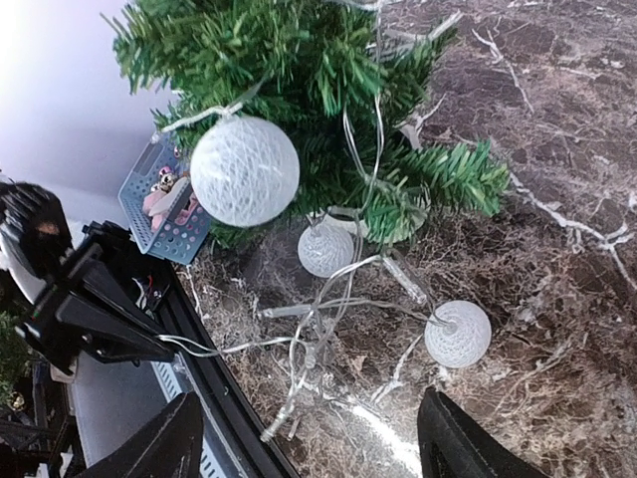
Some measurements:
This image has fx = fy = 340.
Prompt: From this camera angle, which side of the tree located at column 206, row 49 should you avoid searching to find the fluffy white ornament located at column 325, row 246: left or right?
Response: left

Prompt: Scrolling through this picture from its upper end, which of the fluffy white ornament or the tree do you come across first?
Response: the tree

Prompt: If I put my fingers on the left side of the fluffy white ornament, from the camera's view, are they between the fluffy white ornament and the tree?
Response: yes

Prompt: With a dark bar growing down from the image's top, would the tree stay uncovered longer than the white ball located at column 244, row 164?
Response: no

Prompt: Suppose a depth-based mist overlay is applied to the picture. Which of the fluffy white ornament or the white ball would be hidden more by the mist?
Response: the fluffy white ornament

